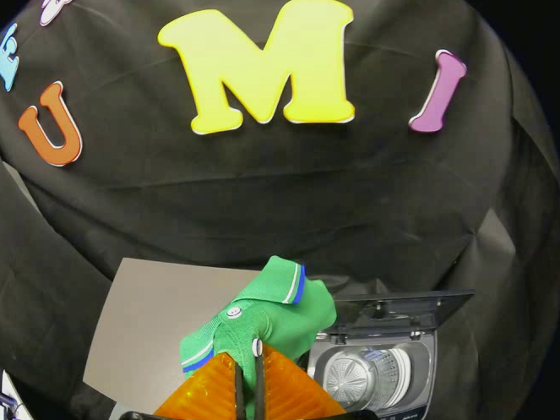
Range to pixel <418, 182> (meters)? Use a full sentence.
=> The depth of pixel <418, 182> is 0.674 meters.
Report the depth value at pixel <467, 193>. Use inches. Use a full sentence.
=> Relative to the camera, pixel <467, 193> sits at a depth of 25.9 inches.
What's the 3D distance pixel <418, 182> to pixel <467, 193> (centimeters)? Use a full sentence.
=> The distance from pixel <418, 182> to pixel <467, 193> is 17.7 centimeters.
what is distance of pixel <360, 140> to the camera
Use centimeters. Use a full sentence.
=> The distance between the lens and pixel <360, 140> is 58.5 centimeters.
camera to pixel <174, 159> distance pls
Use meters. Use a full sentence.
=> Pixel <174, 159> has a depth from the camera of 0.661 meters.
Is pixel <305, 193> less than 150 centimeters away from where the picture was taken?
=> yes
